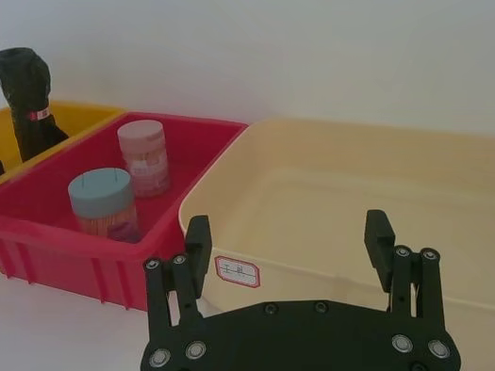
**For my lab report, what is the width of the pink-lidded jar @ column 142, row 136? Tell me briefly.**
It measures about 1.8 in.

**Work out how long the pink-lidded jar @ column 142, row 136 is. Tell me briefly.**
It's about 3.5 in long.

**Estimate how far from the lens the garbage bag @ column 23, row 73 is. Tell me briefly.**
It's about 16.0 in away.

